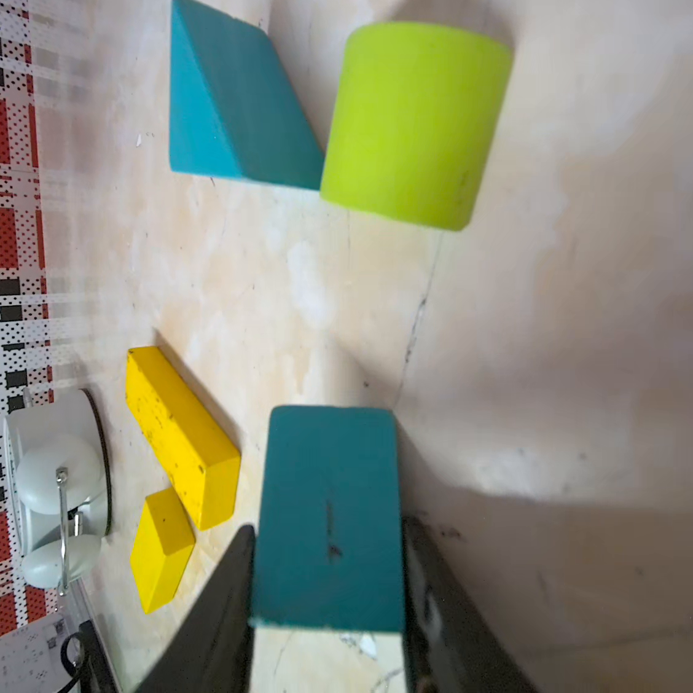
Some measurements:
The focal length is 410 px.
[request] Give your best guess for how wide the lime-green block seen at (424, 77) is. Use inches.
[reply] 1.2 in
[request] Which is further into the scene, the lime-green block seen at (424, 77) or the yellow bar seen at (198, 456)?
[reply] The yellow bar
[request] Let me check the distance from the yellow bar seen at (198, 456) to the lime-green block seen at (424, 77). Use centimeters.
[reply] 13.2 cm
